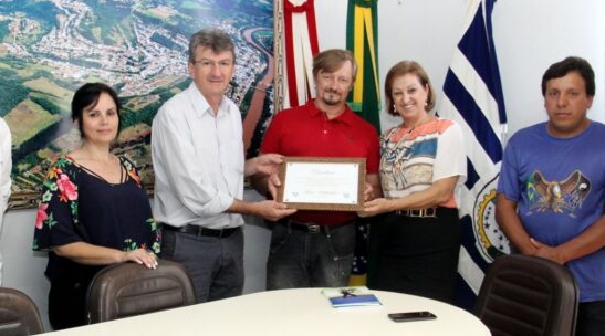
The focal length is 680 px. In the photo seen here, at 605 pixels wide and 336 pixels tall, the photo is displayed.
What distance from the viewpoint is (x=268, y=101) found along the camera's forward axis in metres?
4.21

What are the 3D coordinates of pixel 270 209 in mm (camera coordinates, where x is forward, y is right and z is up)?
(3319, -159, -204)

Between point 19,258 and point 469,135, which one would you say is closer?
point 19,258

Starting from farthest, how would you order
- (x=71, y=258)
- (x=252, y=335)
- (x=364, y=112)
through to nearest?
(x=364, y=112)
(x=71, y=258)
(x=252, y=335)

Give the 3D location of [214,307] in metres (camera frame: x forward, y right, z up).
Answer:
(2.45, -0.32, -0.51)

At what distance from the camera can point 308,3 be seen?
13.7ft

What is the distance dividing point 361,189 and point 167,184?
37.6 inches

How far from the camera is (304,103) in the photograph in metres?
4.14

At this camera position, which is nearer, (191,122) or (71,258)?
(71,258)

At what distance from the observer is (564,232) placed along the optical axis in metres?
3.09

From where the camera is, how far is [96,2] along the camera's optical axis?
3.46 meters

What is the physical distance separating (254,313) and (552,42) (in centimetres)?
237

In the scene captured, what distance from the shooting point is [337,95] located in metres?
3.52

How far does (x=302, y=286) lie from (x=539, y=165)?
1.32 metres

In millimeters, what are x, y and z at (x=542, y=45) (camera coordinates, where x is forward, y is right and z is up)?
(3820, 1303, 663)

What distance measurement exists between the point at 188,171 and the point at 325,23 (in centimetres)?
183

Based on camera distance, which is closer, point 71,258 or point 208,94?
point 71,258

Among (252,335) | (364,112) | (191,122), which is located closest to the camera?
(252,335)

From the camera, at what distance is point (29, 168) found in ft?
10.6

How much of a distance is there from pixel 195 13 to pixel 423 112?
4.66 ft

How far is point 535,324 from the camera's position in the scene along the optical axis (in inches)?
101

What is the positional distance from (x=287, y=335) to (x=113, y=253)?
95 cm

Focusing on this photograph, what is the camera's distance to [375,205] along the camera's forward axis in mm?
3335
